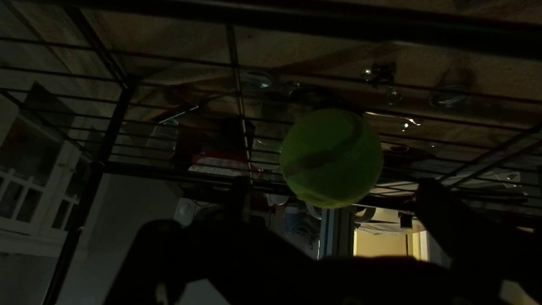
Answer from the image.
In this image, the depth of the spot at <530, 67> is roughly 31.8 cm.
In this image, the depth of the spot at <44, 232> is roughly 202.6 cm.
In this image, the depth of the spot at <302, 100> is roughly 42.1 cm.
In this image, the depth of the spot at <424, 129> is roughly 45.8 cm.
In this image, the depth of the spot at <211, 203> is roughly 115.4 cm.
